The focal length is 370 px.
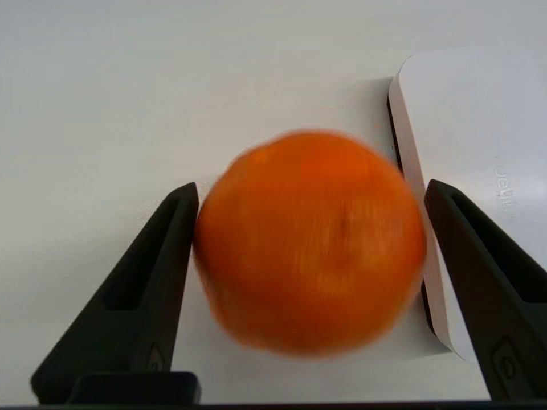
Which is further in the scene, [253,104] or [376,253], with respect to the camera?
[253,104]

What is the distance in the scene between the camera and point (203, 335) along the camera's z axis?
161 millimetres

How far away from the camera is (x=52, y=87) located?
0.558 feet

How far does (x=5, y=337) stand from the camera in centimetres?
15.7

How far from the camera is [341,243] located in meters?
0.084

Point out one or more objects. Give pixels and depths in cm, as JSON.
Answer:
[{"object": "white remote", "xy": [488, 171], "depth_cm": 14.3}]

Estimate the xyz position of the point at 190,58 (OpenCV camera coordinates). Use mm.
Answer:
(-39, -69, 175)

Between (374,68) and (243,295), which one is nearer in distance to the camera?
(243,295)

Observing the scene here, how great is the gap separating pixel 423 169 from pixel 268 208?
0.279 ft

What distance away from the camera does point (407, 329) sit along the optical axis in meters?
0.165

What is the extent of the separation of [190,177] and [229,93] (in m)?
0.044

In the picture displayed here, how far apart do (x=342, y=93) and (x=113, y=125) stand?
0.354ft

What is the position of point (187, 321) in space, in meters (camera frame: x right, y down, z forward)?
(-0.037, 0.051, 0.161)

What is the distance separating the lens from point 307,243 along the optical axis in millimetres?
85

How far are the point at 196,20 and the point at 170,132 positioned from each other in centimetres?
5.6

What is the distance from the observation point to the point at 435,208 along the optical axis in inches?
4.35

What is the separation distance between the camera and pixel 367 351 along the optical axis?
0.163 meters
